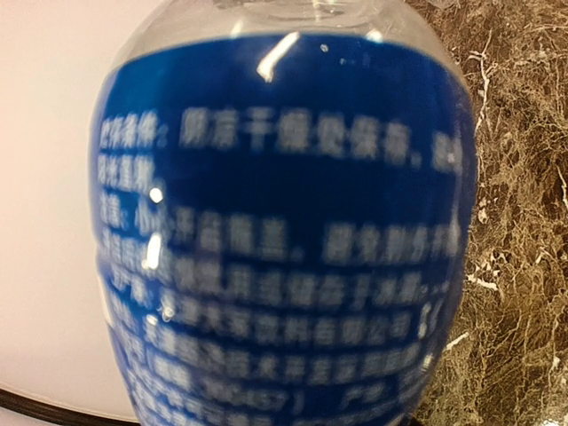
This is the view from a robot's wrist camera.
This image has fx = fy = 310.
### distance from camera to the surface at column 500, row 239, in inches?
9.7

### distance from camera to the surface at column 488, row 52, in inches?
11.3

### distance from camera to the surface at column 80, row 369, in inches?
18.1

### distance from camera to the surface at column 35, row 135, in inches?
17.2

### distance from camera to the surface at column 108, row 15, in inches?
18.9

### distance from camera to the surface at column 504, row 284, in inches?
9.1

